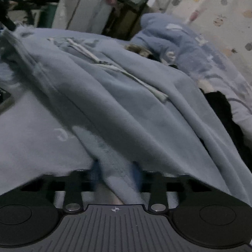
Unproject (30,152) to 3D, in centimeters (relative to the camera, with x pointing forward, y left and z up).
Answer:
(15.6, 12.0, -3.3)

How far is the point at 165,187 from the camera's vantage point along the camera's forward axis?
0.076 meters

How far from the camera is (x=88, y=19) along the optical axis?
2.758ft

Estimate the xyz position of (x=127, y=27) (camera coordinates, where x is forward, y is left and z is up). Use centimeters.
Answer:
(112.6, -2.6, 90.6)

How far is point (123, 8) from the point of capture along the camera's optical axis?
93.7 centimetres

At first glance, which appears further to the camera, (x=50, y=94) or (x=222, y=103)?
(x=222, y=103)

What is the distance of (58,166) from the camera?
15.9 cm

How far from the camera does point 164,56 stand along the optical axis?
660mm

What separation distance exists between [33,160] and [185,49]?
73.0 centimetres

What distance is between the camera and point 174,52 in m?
0.631

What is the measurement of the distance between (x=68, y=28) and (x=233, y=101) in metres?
1.074

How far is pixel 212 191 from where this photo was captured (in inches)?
2.51

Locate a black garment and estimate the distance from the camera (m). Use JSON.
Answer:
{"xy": [222, 108], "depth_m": 0.457}

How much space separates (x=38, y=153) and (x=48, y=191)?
11.9 centimetres

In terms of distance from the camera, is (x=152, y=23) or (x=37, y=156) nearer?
(x=37, y=156)

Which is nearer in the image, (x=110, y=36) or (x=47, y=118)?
(x=47, y=118)

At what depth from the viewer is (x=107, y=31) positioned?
1040mm

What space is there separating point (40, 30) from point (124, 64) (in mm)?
536
